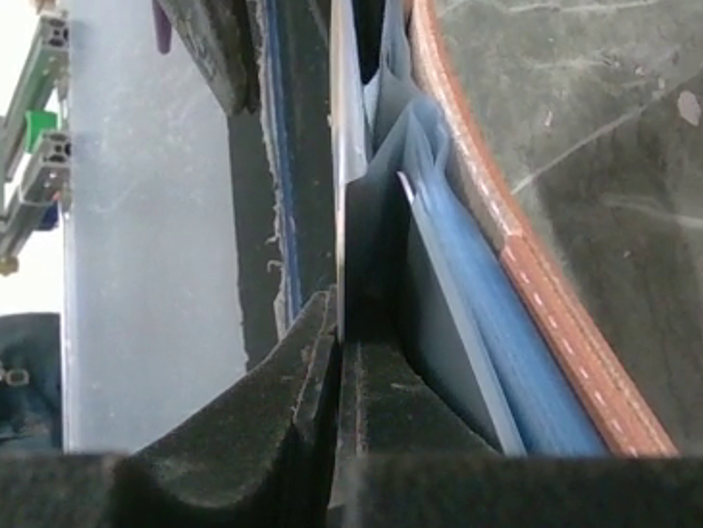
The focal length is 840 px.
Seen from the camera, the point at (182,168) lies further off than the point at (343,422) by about 400 millimetres.
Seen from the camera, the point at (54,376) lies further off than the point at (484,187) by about 926 millimetres.
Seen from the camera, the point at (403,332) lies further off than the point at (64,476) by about 87 millimetres.
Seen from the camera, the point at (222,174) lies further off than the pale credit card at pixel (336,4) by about 304 millimetres.
